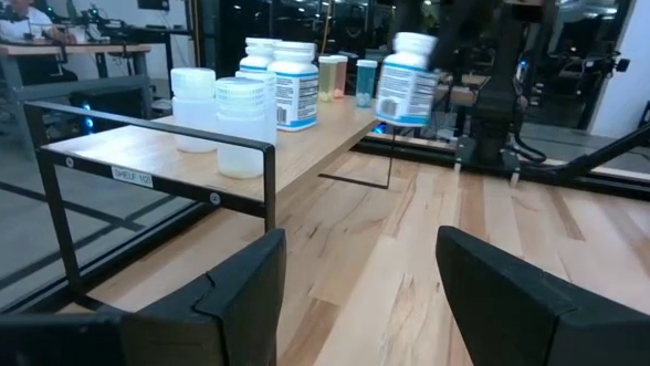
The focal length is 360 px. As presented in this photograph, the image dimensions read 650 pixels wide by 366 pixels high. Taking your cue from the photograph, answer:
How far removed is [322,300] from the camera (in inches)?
13.71

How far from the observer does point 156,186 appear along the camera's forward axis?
9.28 inches

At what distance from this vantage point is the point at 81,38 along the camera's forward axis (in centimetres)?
287.9

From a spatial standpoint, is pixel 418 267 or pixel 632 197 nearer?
pixel 418 267

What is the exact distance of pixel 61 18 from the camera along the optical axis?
293.9 centimetres

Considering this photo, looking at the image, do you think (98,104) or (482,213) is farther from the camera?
(98,104)

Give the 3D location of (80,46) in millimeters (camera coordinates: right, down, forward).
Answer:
(-1901, -1056, 2766)

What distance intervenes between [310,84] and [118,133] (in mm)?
178

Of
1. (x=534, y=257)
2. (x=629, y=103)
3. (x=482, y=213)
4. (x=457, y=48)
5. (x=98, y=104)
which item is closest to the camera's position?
(x=457, y=48)

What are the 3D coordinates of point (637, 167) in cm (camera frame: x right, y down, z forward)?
(61.3, -3.1, 69.0)

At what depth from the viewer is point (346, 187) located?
0.604 metres

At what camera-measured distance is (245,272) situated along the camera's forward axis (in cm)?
7.5

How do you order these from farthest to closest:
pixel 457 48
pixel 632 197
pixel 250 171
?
1. pixel 632 197
2. pixel 457 48
3. pixel 250 171

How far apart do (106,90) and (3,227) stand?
66.30 inches

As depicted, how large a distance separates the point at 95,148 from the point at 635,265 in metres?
0.592

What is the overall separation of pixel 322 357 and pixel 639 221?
55.9 cm

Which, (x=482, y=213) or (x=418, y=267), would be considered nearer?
(x=418, y=267)

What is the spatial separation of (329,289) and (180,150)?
195 mm

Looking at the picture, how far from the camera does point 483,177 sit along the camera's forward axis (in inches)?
27.01

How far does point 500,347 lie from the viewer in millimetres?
74

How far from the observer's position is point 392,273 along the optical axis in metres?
0.392

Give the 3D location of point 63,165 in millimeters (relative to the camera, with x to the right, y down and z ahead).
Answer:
(-193, -13, 263)

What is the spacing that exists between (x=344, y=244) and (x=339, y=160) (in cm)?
31.1
